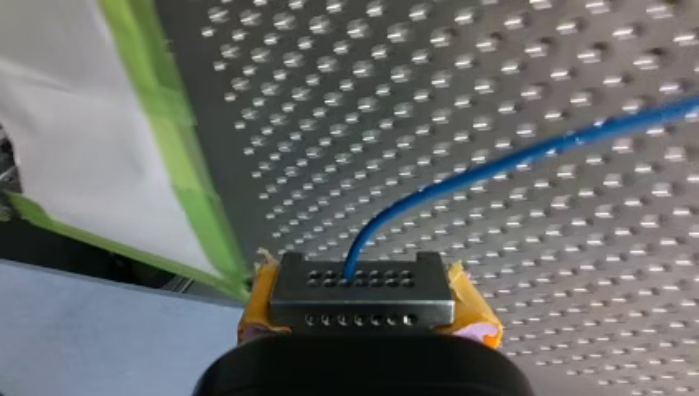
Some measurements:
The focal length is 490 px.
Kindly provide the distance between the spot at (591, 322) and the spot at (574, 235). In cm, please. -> about 7.5cm
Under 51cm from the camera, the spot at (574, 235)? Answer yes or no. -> yes
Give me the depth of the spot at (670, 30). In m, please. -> about 0.181m
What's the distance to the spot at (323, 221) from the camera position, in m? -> about 0.351m
